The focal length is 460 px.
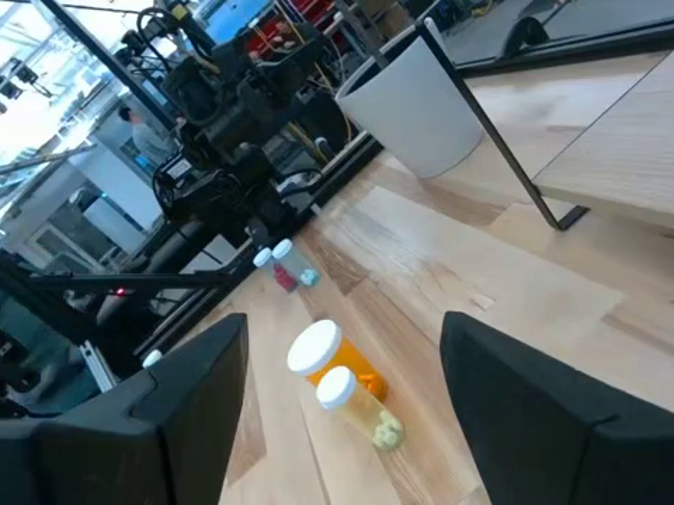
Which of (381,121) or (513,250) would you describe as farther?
(381,121)

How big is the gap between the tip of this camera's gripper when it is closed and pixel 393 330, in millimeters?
280

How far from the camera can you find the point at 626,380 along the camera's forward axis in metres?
0.230

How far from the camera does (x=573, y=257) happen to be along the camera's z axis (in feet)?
1.022

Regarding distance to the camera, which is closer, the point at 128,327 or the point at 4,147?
the point at 128,327

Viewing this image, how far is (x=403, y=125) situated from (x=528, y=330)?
0.284 meters

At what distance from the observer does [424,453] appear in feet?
0.900

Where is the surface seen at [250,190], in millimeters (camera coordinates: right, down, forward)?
(-139, -100, 721)

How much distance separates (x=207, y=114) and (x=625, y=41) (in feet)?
1.540

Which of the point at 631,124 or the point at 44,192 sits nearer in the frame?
the point at 631,124

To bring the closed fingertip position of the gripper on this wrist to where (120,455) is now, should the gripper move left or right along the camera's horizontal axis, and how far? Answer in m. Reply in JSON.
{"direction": "left", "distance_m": 0.025}

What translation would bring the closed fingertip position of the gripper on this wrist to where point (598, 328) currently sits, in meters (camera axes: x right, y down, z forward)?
(0.141, 0.023, 0.151)

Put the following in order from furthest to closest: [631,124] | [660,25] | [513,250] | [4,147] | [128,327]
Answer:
[4,147], [128,327], [660,25], [513,250], [631,124]

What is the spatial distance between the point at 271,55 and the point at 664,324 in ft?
1.688

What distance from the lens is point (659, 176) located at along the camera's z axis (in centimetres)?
24.9

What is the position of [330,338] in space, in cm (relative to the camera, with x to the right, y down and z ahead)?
(-0.5, 5.7, 30.4)

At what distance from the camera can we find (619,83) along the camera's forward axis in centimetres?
42.6

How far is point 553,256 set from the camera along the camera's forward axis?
325 mm

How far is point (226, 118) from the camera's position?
22.88 inches

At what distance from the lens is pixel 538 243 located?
1.129 ft

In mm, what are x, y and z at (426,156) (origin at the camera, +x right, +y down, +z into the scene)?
(100, -109, 526)

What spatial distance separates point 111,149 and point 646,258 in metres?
4.791

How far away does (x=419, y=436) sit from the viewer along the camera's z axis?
28.6 cm

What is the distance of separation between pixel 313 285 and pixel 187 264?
61.4cm

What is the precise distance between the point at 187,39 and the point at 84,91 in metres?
3.355

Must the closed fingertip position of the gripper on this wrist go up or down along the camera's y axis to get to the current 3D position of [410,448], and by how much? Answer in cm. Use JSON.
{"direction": "down", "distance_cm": 10.2}

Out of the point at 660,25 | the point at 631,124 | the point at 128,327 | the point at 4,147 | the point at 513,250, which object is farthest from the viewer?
the point at 4,147
